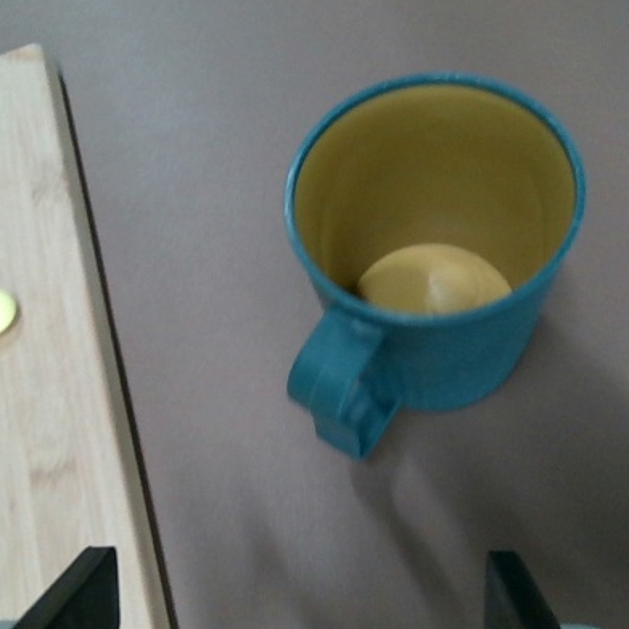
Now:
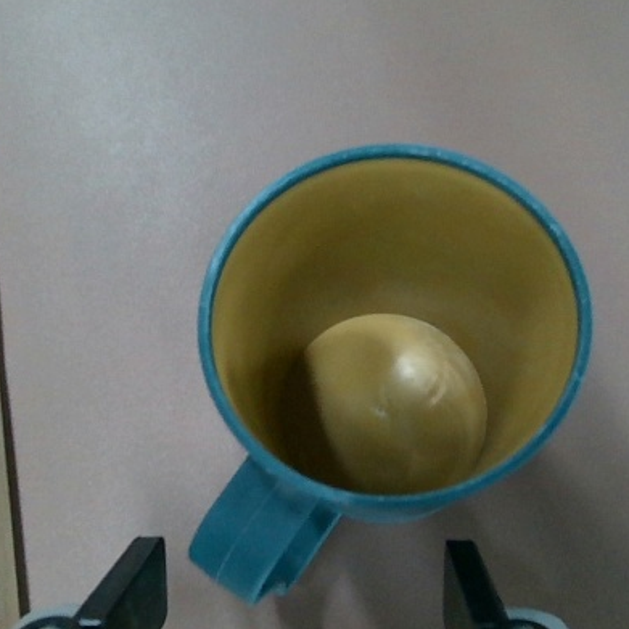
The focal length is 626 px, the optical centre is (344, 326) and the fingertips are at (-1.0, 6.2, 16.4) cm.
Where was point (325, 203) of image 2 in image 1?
[371, 130]
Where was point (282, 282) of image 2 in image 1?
[341, 201]
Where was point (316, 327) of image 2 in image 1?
[369, 257]
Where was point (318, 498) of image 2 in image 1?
[384, 325]
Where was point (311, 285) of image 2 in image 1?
[362, 209]
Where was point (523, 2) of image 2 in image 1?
out of view
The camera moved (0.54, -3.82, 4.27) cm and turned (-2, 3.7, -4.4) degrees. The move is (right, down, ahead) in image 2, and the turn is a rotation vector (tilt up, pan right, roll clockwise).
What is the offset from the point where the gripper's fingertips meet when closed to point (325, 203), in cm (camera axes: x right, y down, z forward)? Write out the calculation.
In image 1: (371, 130)
Lens distortion: small
Corrected for the turn = (371, 130) rotated by (2, -3.7, 4.4) degrees = (347, 107)
Parallax in y = 107 − 203 = -96 px
Pixels from centre = 107 − 326 = -219 px
Depth = (focal length × move down − pixels from centre × move ahead) ÷ parallax = (626 × (-3.82) − (-219) × 4.27) ÷ (-96) = (-2391.32 − (-935.13)) ÷ (-96) = -1456.19 ÷ (-96) = 15.2 cm
Right of the camera = (x − centre x) × depth ÷ focal length = (325 − 344) × 15.2 ÷ 626 = -0.5 cm
Down from the camera = (y − centre y) × depth ÷ focal length = (203 − 326) × 15.2 ÷ 626 = -3.0 cm
From the fingertips = (right, down, depth) − fingertips = (-0.5, -3.0, 15.2) − (-1.0, 6.2, 16.4) = (0.5, -9.2, -1.2) cm
Between the fingers? no
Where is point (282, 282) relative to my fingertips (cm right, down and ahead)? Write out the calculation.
In image 1: (341, 201)
Lens distortion: small
Corrected for the turn = (341, 201) rotated by (2, -3.7, 4.4) degrees = (311, 176)
Parallax in y = 176 − 282 = -106 px
Pixels from centre = 176 − 326 = -150 px
Depth = (focal length × move down − pixels from centre × move ahead) ÷ parallax = (626 × (-3.82) − (-150) × 4.27) ÷ (-106) = (-2391.32 − (-640.5)) ÷ (-106) = -1750.82 ÷ (-106) = 16.5 cm
Right of the camera = (x − centre x) × depth ÷ focal length = (282 − 344) × 16.5 ÷ 626 = -1.6 cm
Down from the camera = (y − centre y) × depth ÷ focal length = (282 − 326) × 16.5 ÷ 626 = -1.2 cm
From the fingertips = (right, down, depth) − fingertips = (-1.6, -1.2, 16.5) − (-1.0, 6.2, 16.4) = (-0.6, -7.4, 0.1) cm
Between the fingers? no
